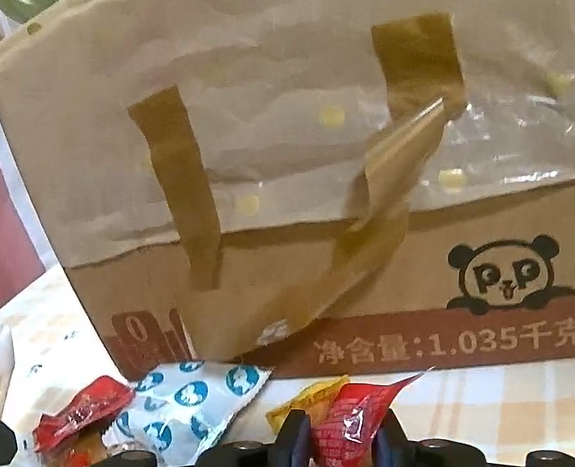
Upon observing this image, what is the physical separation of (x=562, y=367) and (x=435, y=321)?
63mm

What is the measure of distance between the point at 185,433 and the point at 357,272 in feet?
0.340

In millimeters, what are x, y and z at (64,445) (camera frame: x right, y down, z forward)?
(-128, 114, 251)

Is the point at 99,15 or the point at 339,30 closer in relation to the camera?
the point at 339,30

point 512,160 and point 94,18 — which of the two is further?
point 94,18

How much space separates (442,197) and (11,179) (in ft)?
2.111

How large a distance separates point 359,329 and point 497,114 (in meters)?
0.116

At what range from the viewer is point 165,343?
27.9 centimetres

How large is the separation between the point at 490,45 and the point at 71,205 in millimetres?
214

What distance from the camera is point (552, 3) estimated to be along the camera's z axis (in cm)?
14.7

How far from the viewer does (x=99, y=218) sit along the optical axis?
25.4 cm

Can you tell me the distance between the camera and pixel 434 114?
155mm

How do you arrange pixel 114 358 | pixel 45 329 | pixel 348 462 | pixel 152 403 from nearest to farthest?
pixel 348 462 → pixel 152 403 → pixel 114 358 → pixel 45 329

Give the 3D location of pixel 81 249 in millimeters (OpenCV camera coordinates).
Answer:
(-114, 7, 269)

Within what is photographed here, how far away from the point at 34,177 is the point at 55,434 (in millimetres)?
141

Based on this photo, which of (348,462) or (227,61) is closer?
(348,462)

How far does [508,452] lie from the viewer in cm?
17.1

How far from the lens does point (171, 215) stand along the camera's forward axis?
23.6cm

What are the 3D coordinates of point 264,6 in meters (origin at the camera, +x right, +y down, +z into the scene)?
(-0.010, -0.086, 0.180)

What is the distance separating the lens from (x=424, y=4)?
162mm

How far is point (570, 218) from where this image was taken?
0.179 m

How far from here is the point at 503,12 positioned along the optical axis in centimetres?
15.4

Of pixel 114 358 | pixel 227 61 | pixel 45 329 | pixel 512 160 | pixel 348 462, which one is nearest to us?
pixel 348 462
